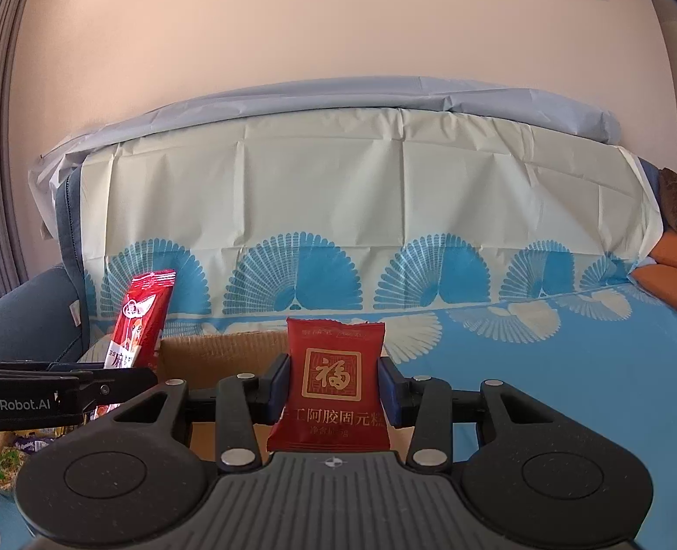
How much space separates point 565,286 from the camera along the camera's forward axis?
2.370 ft

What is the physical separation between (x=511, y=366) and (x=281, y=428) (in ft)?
1.64

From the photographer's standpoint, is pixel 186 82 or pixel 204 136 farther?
pixel 186 82

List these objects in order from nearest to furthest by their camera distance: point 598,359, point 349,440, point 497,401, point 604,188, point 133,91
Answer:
point 497,401
point 349,440
point 598,359
point 133,91
point 604,188

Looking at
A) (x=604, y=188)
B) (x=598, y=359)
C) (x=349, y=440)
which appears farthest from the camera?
(x=604, y=188)

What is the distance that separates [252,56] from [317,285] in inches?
23.89

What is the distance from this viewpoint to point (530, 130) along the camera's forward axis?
67.4 cm

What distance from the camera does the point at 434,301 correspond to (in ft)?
2.24

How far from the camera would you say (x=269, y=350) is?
38.4 cm

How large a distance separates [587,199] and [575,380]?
22.51 inches

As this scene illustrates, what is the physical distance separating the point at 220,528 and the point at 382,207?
64.3 cm

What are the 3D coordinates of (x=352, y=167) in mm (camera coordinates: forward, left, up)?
(629, -29, 216)

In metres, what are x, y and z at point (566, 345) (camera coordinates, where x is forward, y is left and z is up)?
(0.512, -0.446, -0.133)

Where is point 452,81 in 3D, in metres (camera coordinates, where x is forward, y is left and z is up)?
(0.713, -0.300, 0.513)

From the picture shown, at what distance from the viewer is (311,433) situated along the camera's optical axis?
105 mm

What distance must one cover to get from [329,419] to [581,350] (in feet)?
2.01

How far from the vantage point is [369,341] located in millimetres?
128

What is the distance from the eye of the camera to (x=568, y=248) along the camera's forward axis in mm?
702

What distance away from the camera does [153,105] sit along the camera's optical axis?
670 millimetres

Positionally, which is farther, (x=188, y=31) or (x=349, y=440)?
(x=188, y=31)

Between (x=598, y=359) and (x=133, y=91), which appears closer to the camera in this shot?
(x=598, y=359)

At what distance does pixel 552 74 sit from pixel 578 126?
0.752 ft

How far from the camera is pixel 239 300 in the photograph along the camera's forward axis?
24.42 inches
